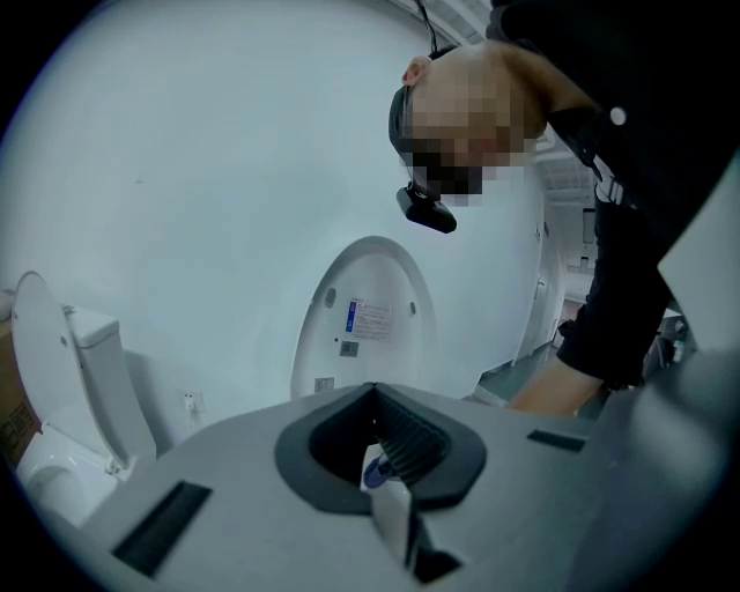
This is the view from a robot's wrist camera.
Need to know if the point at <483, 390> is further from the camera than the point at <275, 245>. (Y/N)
Y.
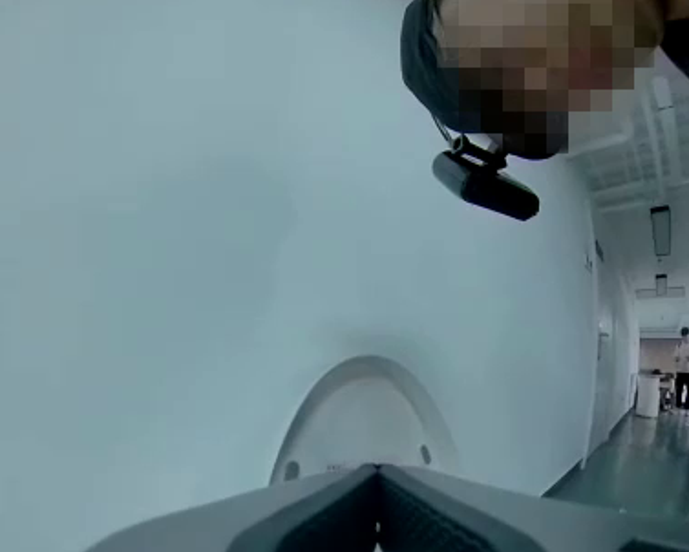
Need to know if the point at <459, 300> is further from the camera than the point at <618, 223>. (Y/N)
N.
